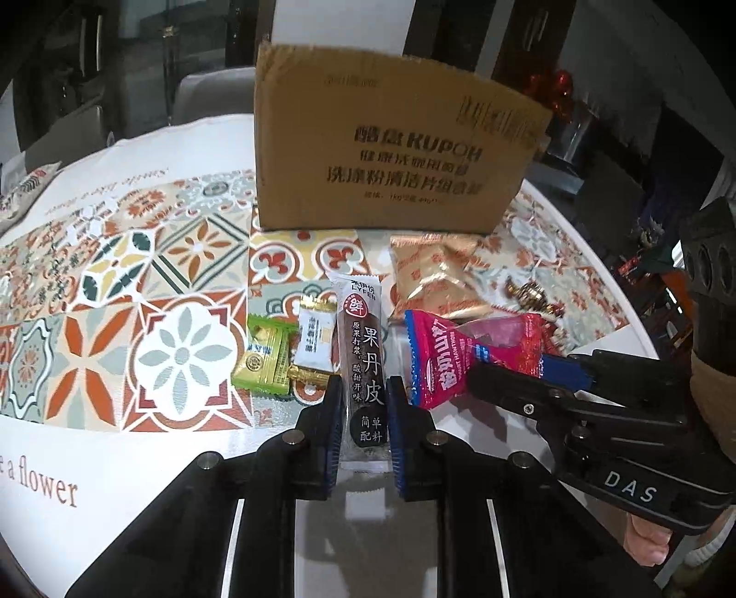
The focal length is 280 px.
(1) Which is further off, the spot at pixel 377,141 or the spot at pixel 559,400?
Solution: the spot at pixel 377,141
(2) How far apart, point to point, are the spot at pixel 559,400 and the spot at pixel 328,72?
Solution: 0.201 m
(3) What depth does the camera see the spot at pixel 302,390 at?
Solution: 0.150 m
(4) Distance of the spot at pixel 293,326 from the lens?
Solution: 0.160 m
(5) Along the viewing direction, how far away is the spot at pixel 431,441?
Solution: 0.078 m
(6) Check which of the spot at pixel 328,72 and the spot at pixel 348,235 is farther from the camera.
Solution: the spot at pixel 348,235
